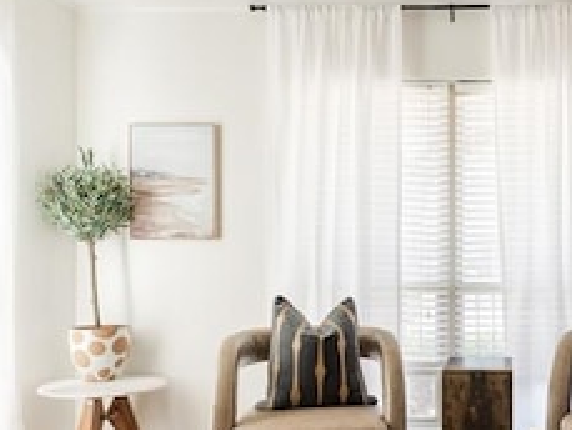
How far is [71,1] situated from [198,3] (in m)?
0.70

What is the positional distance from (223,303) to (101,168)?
3.17 feet

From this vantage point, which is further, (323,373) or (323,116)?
(323,116)

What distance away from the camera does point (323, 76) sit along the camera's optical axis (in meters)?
4.39

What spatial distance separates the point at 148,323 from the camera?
184 inches

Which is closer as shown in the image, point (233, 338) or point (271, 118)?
point (233, 338)

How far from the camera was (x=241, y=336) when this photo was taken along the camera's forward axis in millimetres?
3708

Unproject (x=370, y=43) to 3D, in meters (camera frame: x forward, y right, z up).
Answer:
(4.33, 0.48, 0.92)

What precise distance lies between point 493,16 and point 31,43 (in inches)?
94.1

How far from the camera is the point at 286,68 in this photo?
4463 mm

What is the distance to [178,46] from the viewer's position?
4.73m

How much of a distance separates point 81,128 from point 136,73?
1.43ft

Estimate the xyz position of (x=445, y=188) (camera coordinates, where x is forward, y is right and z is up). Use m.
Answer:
(4.29, 0.89, 0.15)

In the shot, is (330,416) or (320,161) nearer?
(330,416)

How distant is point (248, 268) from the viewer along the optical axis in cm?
455

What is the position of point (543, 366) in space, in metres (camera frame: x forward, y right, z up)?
(3.99, 1.36, -0.81)

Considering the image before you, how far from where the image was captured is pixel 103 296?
186 inches

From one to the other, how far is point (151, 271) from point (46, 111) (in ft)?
3.24

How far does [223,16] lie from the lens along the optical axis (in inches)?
184

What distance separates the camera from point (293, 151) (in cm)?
440

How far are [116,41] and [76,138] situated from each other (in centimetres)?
59
